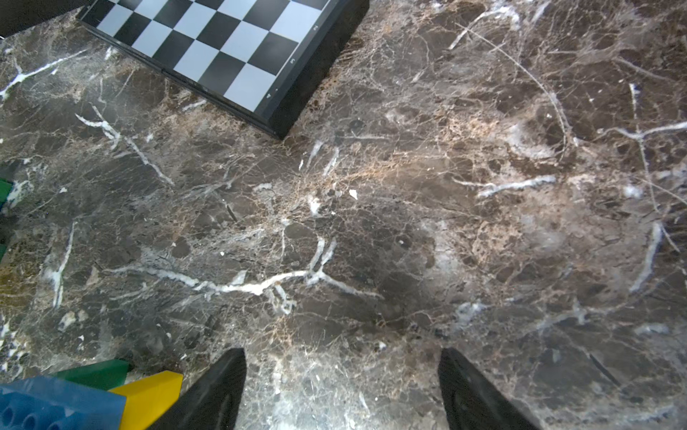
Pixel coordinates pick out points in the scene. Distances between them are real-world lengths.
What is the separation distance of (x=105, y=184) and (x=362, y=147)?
0.25 metres

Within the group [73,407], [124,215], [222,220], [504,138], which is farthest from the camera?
[124,215]

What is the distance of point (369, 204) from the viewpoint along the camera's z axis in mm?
176

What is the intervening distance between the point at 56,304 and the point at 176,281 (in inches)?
4.63

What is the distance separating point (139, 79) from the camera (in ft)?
0.85

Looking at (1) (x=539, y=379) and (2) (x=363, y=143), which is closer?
(1) (x=539, y=379)

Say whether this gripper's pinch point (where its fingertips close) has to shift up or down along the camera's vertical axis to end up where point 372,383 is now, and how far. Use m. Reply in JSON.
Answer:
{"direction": "down", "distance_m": 0.042}

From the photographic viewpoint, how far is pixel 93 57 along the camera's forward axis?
28.4 cm

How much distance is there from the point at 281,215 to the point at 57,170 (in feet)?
0.85

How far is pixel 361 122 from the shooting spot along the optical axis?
0.638 ft

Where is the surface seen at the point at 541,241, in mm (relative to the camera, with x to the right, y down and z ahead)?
(124, 12, 149)

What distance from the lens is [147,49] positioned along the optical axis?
222 millimetres

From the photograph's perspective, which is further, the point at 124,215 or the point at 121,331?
the point at 124,215

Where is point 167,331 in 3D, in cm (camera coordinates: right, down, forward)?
(-12.9, 7.8, 18.1)

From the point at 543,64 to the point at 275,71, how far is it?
0.653ft

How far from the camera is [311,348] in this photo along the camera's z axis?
0.16 m

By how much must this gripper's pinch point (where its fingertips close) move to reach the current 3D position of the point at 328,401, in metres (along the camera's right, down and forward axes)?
(-0.007, 0.053, 0.054)

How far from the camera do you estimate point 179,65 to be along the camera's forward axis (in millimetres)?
208

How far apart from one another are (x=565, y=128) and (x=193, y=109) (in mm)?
305

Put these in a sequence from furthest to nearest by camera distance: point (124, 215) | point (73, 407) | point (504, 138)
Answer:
1. point (124, 215)
2. point (504, 138)
3. point (73, 407)

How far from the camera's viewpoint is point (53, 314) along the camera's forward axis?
20.4 cm

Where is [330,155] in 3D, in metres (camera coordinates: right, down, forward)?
(-0.007, -0.048, 0.192)

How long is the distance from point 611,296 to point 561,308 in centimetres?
2.7

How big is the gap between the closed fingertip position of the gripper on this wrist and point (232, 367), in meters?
0.04

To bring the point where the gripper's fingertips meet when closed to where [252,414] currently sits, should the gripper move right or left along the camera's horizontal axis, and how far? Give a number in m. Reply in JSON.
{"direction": "left", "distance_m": 0.057}

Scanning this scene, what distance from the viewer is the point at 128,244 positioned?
0.682 ft
